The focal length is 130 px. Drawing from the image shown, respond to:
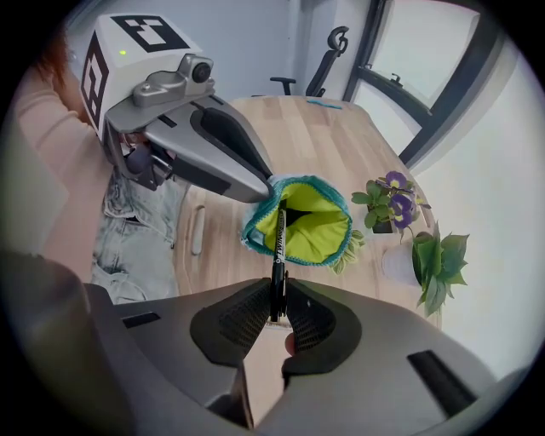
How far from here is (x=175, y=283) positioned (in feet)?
0.708

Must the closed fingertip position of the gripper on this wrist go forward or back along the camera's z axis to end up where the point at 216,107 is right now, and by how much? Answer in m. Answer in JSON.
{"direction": "back", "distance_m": 0.020}

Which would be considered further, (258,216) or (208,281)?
(208,281)

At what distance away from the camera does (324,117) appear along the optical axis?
0.444 meters

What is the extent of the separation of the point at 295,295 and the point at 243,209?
0.226 metres

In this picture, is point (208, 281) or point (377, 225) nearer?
point (377, 225)

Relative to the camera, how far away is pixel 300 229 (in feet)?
0.435

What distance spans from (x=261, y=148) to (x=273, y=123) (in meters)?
0.411

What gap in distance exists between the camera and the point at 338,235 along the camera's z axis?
0.414 ft

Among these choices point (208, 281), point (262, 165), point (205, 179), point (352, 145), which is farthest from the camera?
point (352, 145)

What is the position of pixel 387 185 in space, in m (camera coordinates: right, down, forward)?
(0.174, -0.051, 0.168)

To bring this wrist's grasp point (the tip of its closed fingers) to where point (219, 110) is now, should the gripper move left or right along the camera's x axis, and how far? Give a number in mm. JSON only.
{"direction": "left", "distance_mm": 45}

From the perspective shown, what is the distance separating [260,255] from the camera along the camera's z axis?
0.246 metres

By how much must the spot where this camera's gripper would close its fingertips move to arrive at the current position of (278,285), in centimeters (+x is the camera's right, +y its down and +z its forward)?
(0.6, 1.0, 0.3)

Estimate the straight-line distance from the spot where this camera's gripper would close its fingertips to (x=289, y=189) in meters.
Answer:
0.082

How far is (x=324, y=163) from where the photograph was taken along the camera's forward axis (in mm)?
339

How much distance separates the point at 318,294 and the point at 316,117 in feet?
1.962

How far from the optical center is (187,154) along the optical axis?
6.2 cm

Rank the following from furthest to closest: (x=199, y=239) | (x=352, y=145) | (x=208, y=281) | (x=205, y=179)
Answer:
1. (x=352, y=145)
2. (x=199, y=239)
3. (x=208, y=281)
4. (x=205, y=179)

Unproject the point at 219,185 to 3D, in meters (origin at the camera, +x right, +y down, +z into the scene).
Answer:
(-0.042, -0.022, 0.084)

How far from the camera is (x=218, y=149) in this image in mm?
77

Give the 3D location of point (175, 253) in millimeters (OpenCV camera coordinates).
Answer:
(-235, 84, 242)

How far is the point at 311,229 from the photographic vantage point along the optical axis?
0.426 feet

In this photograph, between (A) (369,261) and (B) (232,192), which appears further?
(A) (369,261)

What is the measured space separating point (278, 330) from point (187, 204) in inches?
13.79

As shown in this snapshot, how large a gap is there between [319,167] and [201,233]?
342 mm

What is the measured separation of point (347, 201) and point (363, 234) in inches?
4.34
